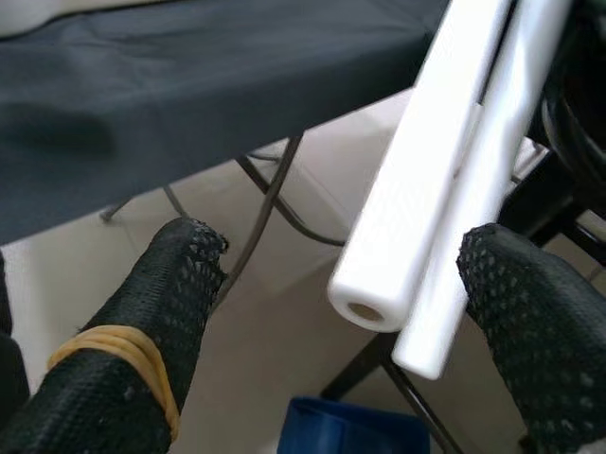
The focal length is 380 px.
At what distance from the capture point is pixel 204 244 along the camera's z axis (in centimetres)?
8.8

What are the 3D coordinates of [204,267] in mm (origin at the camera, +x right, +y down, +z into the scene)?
(-22, 11, 85)

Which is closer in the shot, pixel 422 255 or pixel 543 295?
pixel 543 295

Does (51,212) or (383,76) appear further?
(383,76)

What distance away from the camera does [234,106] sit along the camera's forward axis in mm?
204

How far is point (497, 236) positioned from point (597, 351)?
0.03 meters

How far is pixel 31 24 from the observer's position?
213mm

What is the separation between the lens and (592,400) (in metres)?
0.06

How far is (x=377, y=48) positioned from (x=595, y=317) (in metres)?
0.23

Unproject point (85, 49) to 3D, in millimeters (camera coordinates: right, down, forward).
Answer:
(-120, -93, 209)

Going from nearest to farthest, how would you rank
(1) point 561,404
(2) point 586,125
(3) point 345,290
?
(1) point 561,404, (3) point 345,290, (2) point 586,125

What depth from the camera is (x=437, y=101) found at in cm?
18.1

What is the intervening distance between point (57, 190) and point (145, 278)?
122 millimetres

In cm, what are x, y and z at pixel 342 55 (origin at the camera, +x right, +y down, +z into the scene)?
(2.4, -10.4, 24.3)

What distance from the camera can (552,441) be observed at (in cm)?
6.3

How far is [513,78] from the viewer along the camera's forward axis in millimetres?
223

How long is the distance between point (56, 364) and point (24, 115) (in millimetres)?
158

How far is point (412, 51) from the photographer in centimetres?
26.1

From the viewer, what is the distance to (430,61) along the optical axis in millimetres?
199

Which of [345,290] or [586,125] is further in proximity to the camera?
[586,125]

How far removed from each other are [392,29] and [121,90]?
0.18 metres

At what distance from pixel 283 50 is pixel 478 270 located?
0.19 meters

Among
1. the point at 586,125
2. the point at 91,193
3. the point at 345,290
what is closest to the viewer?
the point at 345,290
